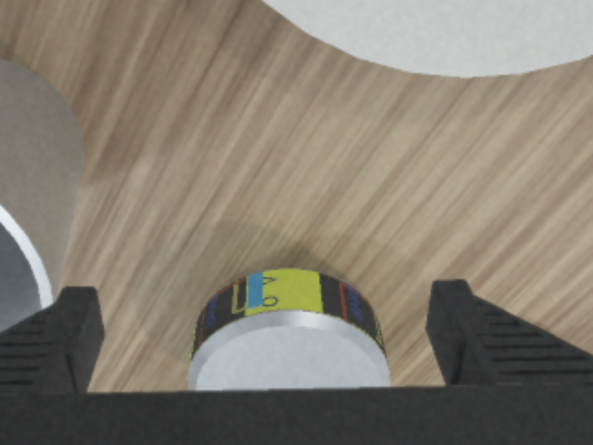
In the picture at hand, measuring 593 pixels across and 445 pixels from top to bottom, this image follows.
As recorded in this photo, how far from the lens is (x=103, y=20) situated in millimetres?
205

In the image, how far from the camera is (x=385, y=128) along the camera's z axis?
0.230 metres

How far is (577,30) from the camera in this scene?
198mm

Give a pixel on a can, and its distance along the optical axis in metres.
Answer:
(287,334), 0.238 metres

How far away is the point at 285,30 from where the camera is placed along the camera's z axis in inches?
8.22

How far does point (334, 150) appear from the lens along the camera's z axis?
23.5 cm

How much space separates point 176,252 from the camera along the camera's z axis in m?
0.258

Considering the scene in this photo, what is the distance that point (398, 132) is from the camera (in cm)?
23.1
